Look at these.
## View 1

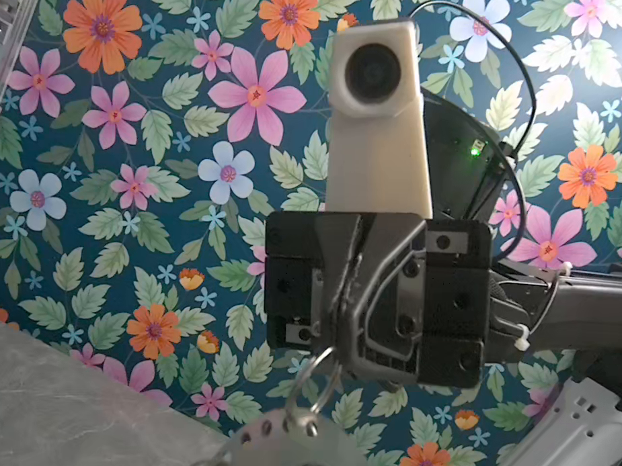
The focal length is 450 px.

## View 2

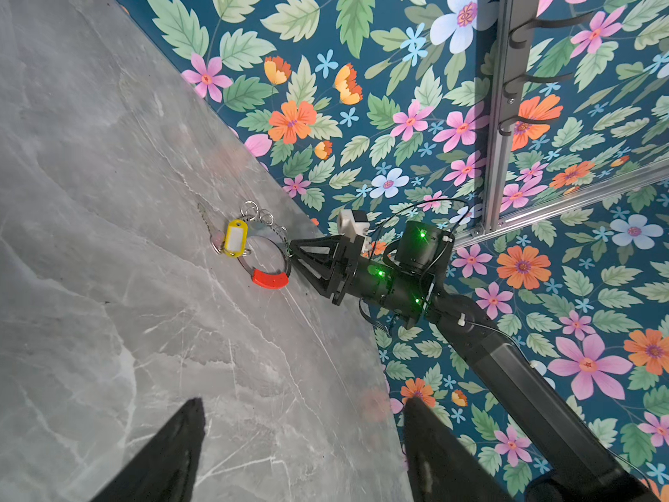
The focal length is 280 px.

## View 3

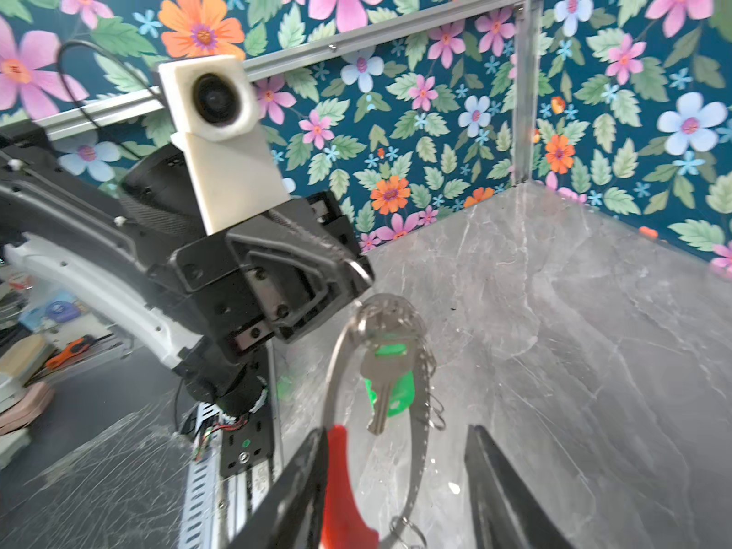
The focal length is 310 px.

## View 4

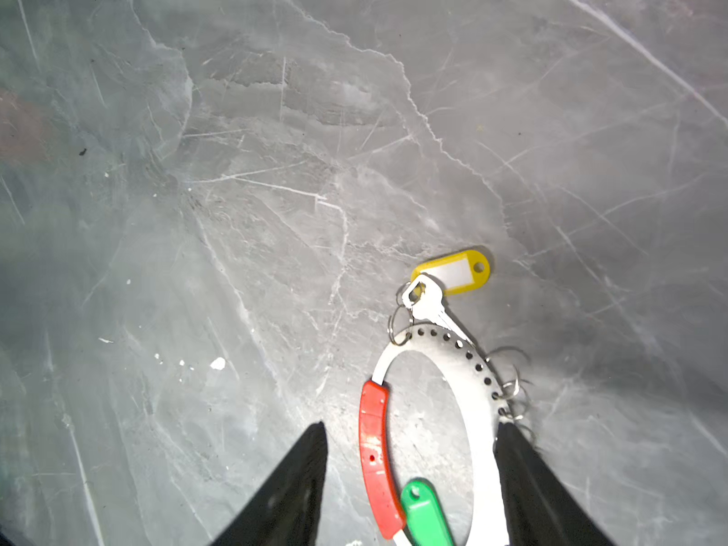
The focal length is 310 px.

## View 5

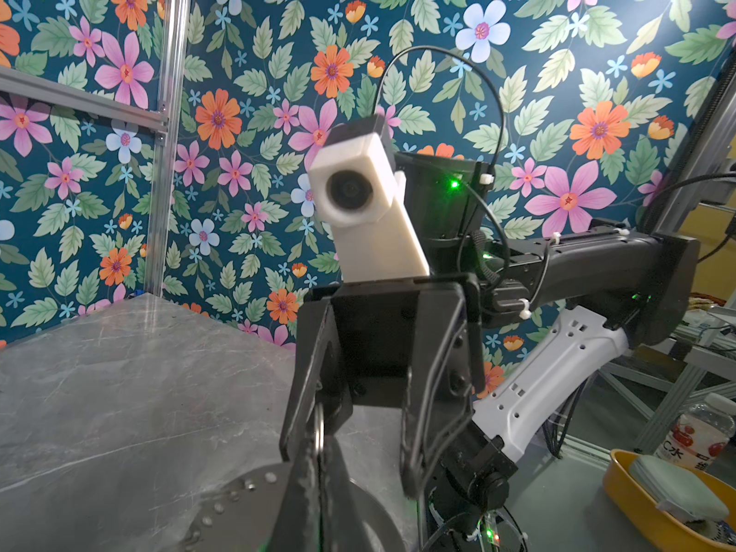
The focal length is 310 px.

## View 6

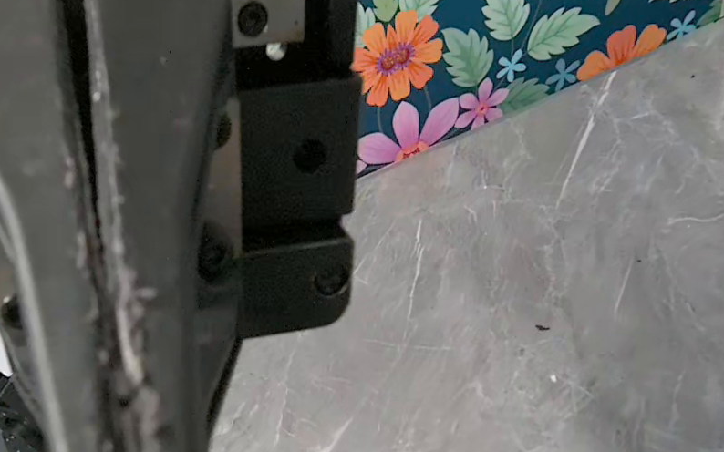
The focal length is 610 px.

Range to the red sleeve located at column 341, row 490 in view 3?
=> around 8.2 centimetres
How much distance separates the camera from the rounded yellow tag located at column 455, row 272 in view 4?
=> around 17.7 centimetres
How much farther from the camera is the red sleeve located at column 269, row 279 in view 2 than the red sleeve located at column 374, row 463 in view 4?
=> 17.0 centimetres
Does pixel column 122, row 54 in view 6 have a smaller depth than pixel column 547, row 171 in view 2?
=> yes
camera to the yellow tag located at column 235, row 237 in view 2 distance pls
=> around 30.2 centimetres
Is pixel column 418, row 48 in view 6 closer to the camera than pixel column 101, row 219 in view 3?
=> no
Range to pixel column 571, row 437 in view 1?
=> around 43.1 centimetres
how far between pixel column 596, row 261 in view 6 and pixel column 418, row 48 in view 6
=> around 30.8 centimetres
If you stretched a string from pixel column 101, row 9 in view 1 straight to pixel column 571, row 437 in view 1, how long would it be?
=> around 77.7 centimetres
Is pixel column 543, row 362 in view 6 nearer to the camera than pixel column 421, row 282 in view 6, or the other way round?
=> pixel column 543, row 362 in view 6
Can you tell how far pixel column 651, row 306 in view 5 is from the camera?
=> around 38.1 centimetres
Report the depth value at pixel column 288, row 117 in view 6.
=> around 12.1 centimetres
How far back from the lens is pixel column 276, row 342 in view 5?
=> around 78.9 centimetres
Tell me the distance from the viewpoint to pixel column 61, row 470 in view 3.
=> around 52.4 centimetres
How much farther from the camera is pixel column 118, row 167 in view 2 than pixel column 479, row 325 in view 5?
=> 3.2 centimetres
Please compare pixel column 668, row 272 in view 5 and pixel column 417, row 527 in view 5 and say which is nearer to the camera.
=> pixel column 668, row 272 in view 5
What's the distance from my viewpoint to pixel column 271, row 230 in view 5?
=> around 72.6 centimetres
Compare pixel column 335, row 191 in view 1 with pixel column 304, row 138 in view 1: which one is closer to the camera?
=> pixel column 335, row 191 in view 1
